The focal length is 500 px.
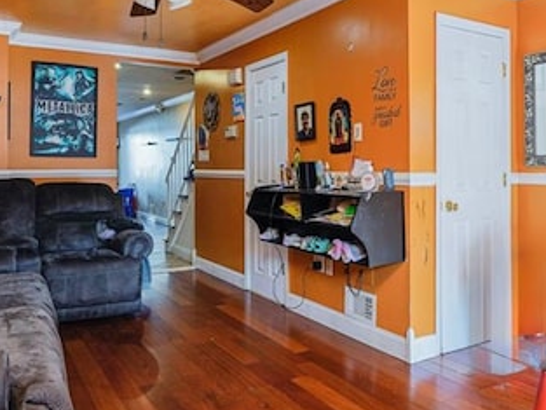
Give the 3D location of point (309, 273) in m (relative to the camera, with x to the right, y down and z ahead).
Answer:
(0.29, 0.52, 4.02)

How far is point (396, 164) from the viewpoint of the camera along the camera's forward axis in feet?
10.5

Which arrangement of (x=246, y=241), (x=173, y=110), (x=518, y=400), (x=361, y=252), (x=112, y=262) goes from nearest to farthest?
(x=518, y=400) < (x=361, y=252) < (x=112, y=262) < (x=246, y=241) < (x=173, y=110)

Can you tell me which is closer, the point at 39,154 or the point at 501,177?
the point at 501,177

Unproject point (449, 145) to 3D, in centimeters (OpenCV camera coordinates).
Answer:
(116, -40, 326)

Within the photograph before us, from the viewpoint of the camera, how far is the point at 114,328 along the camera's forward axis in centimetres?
380

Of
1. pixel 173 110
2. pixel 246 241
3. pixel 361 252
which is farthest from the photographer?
pixel 173 110

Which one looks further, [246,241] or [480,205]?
[246,241]

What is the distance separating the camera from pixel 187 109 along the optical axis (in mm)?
8254

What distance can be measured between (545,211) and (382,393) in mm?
1755

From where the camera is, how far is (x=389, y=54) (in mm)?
3153

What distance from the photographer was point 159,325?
12.7 feet

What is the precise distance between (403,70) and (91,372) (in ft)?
8.60

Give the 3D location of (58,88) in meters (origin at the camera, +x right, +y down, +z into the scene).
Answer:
(-2.21, -1.22, 5.03)

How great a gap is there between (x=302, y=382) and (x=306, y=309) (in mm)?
1208

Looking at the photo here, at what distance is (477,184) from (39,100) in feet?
13.6

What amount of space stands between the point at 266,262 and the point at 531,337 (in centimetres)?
215

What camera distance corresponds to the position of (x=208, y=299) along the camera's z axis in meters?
4.58

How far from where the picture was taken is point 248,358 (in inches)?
127

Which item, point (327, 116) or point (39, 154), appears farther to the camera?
point (39, 154)

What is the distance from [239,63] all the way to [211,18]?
2.26ft

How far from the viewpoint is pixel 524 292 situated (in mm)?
3642

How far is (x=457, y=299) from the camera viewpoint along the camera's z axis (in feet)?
11.1
